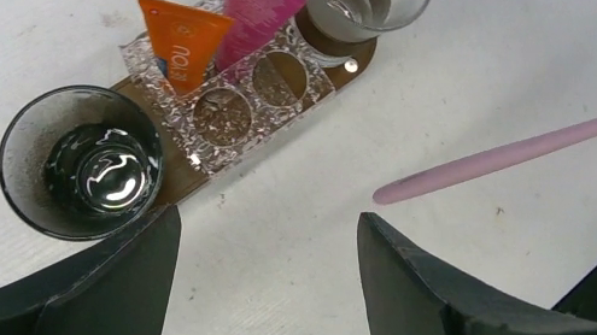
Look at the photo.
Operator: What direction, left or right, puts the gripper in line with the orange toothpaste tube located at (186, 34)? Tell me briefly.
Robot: left
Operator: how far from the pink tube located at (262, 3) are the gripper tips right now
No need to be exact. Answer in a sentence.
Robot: The fingertips are 15 cm from the pink tube located at (262, 3).
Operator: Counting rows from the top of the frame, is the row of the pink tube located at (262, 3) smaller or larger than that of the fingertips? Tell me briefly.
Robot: The row number is smaller for the pink tube located at (262, 3).
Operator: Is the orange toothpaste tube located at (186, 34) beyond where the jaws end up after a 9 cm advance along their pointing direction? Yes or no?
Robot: yes
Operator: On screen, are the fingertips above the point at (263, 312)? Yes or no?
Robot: Yes.
